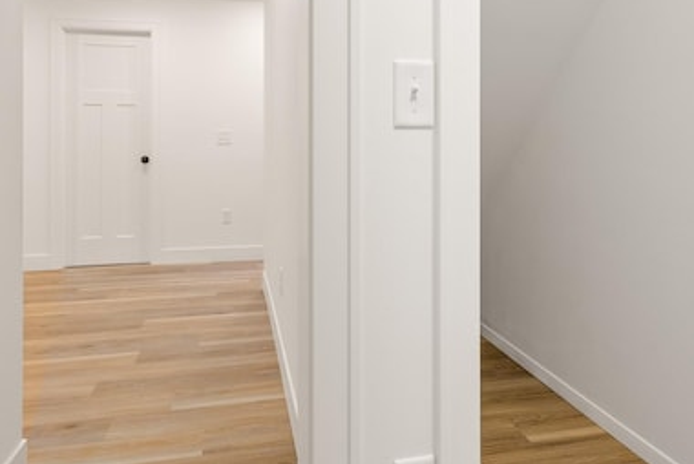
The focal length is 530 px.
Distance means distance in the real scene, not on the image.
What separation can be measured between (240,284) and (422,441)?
330cm

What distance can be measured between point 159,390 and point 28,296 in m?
2.08

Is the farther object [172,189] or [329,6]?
[172,189]

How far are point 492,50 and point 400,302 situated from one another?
1.47m

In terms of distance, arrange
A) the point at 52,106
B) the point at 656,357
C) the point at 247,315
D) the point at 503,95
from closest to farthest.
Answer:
the point at 656,357 < the point at 503,95 < the point at 247,315 < the point at 52,106

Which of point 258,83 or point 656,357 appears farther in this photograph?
point 258,83

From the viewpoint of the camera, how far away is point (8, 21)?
150 cm

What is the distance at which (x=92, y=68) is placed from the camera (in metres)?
4.70

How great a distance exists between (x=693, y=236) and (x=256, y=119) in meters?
4.08

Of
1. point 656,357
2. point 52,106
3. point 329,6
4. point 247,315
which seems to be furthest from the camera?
point 52,106

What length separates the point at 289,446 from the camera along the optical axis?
1948 millimetres

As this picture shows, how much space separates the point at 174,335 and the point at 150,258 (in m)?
2.03

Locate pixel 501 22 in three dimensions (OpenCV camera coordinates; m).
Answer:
(0.61, -0.82, 1.99)

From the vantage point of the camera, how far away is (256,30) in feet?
16.0

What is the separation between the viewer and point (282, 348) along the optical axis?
8.26ft

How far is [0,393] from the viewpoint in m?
1.60

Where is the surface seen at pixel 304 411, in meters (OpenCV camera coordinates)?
(-0.08, 0.34, 1.04)

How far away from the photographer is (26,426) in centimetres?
212

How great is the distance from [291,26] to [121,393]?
5.60 ft

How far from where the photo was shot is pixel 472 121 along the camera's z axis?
3.26 ft

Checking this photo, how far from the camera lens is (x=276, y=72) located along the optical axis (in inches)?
105

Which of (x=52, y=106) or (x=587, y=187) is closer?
(x=587, y=187)

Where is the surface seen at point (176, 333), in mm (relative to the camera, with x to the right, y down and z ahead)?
(-974, 570, 3119)
